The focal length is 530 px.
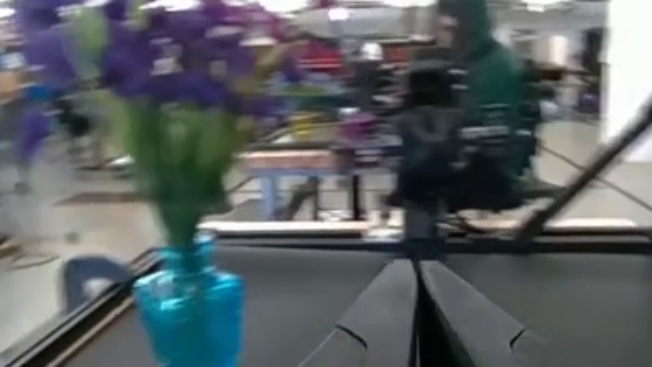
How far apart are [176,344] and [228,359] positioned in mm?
49

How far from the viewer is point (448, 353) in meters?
0.08

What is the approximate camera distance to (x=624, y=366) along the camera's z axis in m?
0.45

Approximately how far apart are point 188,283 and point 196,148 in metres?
0.11

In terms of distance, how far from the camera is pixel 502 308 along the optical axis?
22.42 inches

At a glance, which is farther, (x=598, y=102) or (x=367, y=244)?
(x=598, y=102)

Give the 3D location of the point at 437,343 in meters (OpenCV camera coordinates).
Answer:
(0.018, 0.026, 0.084)

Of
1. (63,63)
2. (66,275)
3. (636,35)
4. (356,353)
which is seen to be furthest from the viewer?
(636,35)

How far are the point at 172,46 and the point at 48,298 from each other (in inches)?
117.50

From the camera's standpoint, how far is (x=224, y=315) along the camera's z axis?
1.488ft

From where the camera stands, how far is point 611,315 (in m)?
0.54

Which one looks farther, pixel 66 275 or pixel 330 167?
pixel 330 167

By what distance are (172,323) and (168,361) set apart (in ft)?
0.12

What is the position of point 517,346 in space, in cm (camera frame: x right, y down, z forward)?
(2.5, 2.1, 6.7)

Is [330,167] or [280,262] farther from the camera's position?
[330,167]

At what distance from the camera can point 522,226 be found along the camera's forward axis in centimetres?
74.5

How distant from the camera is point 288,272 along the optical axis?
70.1 centimetres

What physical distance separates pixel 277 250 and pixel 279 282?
11.9cm

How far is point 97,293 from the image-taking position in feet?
2.12

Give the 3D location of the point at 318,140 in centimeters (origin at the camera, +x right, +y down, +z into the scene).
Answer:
(-2.4, -16.0, 202.1)

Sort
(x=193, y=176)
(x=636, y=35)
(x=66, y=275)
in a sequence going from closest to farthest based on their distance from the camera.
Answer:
(x=193, y=176) < (x=66, y=275) < (x=636, y=35)

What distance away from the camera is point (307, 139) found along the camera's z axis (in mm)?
2071

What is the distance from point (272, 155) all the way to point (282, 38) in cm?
142.0
